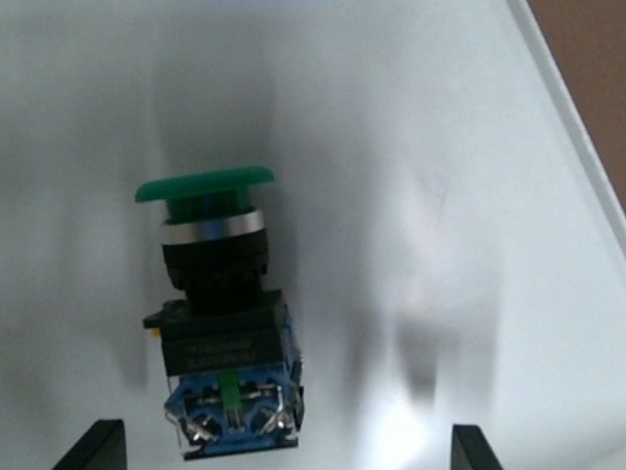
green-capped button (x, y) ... [215, 318]
